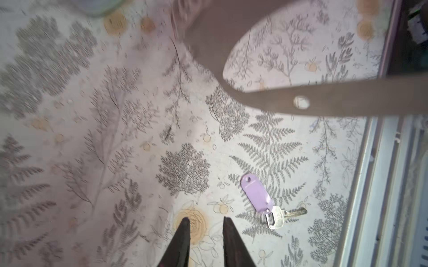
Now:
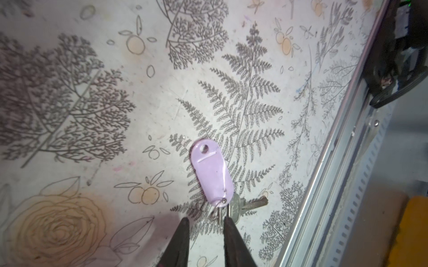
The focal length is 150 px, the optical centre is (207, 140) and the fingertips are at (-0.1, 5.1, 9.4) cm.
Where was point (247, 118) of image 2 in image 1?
[273, 155]
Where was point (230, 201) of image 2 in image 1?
[273, 211]
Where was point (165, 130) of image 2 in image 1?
[225, 173]
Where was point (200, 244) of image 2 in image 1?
[258, 240]
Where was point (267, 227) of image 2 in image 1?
[312, 232]
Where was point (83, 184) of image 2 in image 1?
[195, 204]
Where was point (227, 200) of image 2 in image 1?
[269, 210]
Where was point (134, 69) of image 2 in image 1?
[207, 148]
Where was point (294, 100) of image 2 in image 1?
[309, 133]
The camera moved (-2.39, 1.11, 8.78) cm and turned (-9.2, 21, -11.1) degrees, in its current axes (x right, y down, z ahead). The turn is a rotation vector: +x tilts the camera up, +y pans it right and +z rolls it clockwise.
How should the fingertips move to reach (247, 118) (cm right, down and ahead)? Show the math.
Same point in image 1: (273, 155)
Lens distortion: small
With the camera's turn undone = (273, 155) rotated by (9.2, -21, 11.1) degrees = (213, 137)
Shift in x = 213 - 247 = -34 px
Pixels from centre = 213 - 207 = 6 px
Depth = (focal length · move right - pixels from centre · move ahead) / shift = (150 · (-2.39) - 6 · 8.78) / (-34) = (-358.5 - 52.68) / (-34) = -411.18 / (-34) = 12.1 cm
Right of the camera = (x - centre x) · depth / focal length = (247 - 207) · 12.1 / 150 = 3.2 cm
Down from the camera = (y - centre y) · depth / focal length = (118 - 140) · 12.1 / 150 = -1.8 cm
From the fingertips = (right, down, depth) - fingertips = (3.2, -1.8, 12.1) - (-0.1, 5.1, 9.4) = (3.3, -6.9, 2.7) cm
Between the fingers? no
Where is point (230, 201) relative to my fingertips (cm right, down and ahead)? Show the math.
Same point in image 1: (273, 211)
Lens distortion: small
With the camera's turn undone = (273, 211) rotated by (9.2, -21, 11.1) degrees = (202, 184)
Shift in x = 202 - 230 = -28 px
Pixels from centre = 202 - 207 = -5 px
Depth = (focal length · move right - pixels from centre · move ahead) / shift = (150 · (-2.39) - (-5) · 8.78) / (-28) = (-358.5 - (-43.9)) / (-28) = -314.6 / (-28) = 11.2 cm
Right of the camera ≈ 1.7 cm
Down from the camera ≈ 4.3 cm
From the fingertips = (right, down, depth) - fingertips = (1.7, 4.3, 11.2) - (-0.1, 5.1, 9.4) = (1.8, -0.8, 1.8) cm
Between the fingers? no
